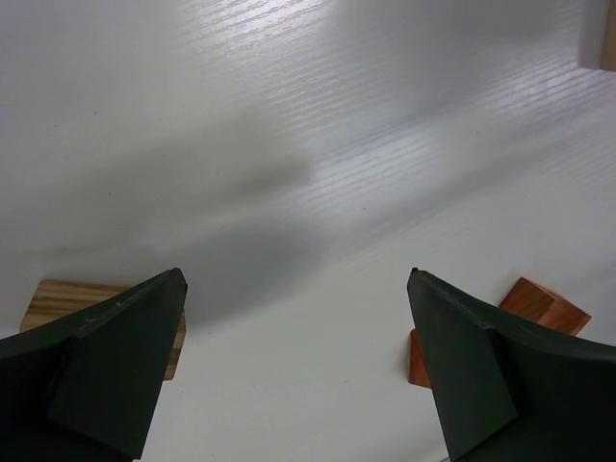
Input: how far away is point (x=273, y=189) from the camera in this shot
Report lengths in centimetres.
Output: Estimated at 17.7 centimetres.
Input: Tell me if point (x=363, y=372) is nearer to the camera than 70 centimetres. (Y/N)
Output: Y
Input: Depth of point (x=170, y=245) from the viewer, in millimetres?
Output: 172 millimetres, roughly.
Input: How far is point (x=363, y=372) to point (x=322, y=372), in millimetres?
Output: approx 33 millimetres
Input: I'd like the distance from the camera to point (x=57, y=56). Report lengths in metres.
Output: Somewhere near 0.127 metres.
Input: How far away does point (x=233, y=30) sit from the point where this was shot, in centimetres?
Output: Somewhere near 14.1 centimetres.
